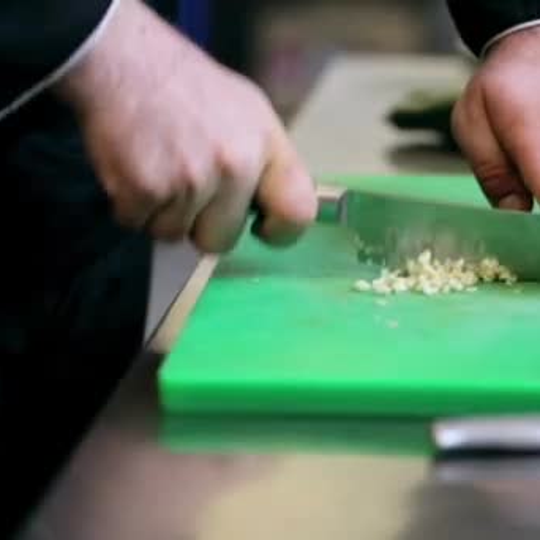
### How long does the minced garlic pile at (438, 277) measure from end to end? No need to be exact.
roughly 10 cm

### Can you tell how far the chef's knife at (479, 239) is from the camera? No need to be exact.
roughly 144 cm

